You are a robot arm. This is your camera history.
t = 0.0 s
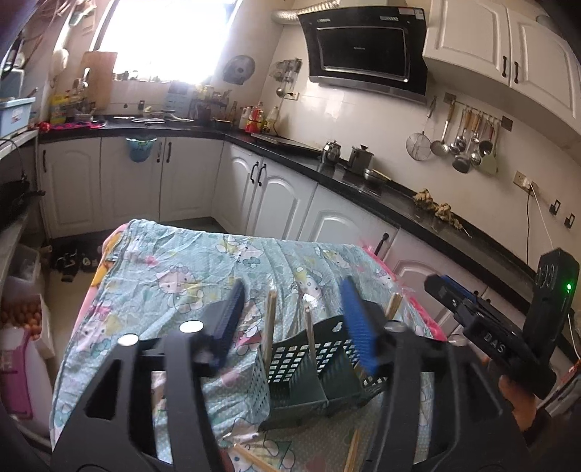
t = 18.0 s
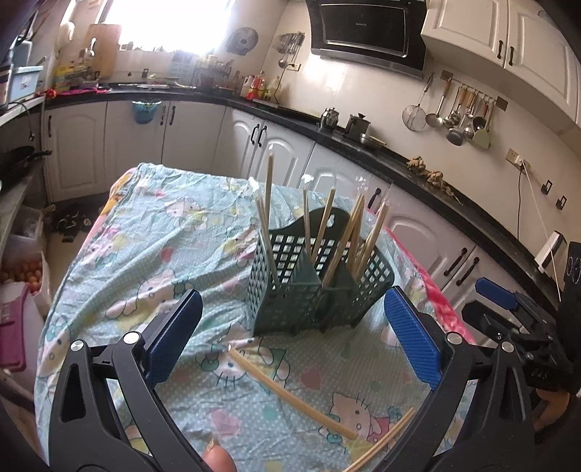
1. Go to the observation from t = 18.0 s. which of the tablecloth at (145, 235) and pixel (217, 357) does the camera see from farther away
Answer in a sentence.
The tablecloth at (145, 235) is the farther one.
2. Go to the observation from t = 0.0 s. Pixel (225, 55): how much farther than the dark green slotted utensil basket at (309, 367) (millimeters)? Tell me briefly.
Estimated 1199 mm.
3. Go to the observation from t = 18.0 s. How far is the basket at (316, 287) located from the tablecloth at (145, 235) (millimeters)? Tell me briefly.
About 303 mm, straight-line.
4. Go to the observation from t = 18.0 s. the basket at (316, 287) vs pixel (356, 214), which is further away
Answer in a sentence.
Pixel (356, 214) is the farther one.
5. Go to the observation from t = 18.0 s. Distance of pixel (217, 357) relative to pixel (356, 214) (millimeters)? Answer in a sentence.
The distance is about 244 mm.
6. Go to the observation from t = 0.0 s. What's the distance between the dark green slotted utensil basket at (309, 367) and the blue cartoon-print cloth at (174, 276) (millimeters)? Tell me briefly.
Approximately 314 mm.
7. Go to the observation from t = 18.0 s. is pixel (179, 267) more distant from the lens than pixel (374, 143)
nope
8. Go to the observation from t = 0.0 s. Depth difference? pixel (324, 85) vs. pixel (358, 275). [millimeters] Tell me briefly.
822 mm farther.
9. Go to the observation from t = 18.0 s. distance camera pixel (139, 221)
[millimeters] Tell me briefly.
Close to 356 mm.
